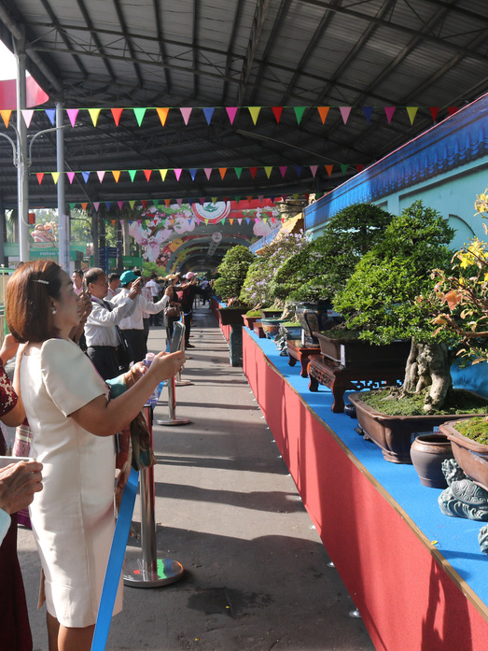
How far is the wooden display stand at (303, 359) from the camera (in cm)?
519.5
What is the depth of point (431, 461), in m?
2.361
